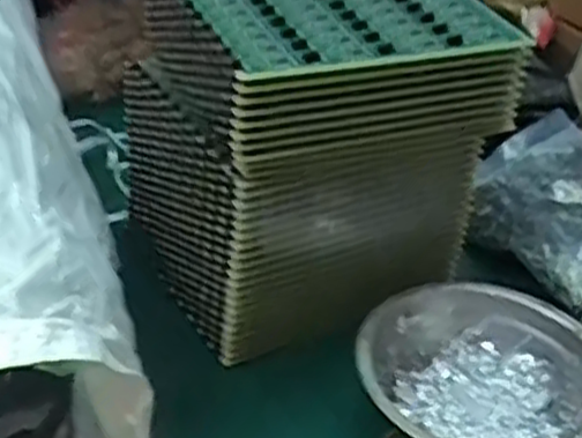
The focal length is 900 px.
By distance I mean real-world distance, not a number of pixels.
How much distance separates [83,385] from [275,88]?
0.159 m

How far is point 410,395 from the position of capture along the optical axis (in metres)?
0.465

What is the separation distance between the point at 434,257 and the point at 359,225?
0.204ft

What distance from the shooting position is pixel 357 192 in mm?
497

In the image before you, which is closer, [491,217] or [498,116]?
[498,116]

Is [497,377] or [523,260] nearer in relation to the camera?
[497,377]

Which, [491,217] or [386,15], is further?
[491,217]

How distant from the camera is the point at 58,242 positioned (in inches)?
15.18

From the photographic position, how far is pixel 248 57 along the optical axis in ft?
1.369

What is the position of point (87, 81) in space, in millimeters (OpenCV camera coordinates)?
(-158, -106, 699)

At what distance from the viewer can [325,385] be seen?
0.485 meters

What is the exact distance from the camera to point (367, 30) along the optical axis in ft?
1.466

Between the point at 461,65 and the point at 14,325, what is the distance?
0.857 feet

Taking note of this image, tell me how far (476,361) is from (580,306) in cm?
8.0

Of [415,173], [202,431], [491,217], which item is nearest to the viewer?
[202,431]

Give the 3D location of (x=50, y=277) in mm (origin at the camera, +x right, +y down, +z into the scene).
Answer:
(-97, 24, 360)

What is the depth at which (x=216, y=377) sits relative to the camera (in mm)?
497

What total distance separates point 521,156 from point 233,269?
0.256 meters

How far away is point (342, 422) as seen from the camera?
458 mm

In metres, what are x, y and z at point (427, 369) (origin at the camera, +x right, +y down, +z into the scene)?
(0.074, 0.081, 0.482)

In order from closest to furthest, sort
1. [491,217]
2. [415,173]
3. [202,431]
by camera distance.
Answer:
[202,431] < [415,173] < [491,217]

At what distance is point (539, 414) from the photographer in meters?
0.459

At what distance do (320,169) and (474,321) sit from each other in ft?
0.394
